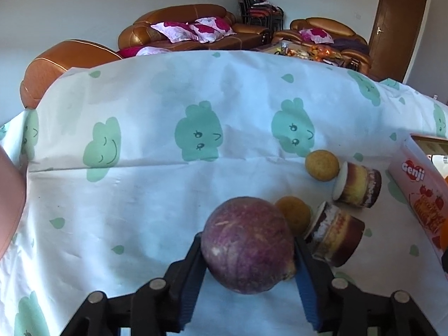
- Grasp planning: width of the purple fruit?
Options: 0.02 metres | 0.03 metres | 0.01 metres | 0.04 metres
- 0.04 metres
